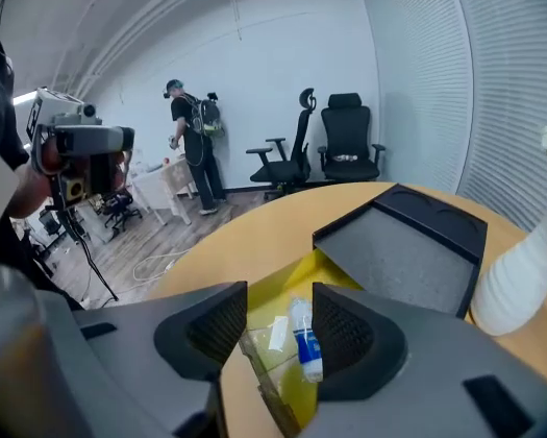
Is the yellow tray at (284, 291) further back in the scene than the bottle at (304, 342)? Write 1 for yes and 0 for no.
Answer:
1
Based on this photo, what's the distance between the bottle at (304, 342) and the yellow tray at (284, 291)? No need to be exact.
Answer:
Roughly 9 cm.
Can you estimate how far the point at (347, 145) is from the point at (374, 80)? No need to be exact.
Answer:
Roughly 73 cm.
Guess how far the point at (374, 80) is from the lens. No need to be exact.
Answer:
Roughly 103 cm.
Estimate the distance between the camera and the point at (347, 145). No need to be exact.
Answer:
Roughly 149 cm.
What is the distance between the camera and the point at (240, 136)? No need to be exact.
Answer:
Roughly 183 cm.
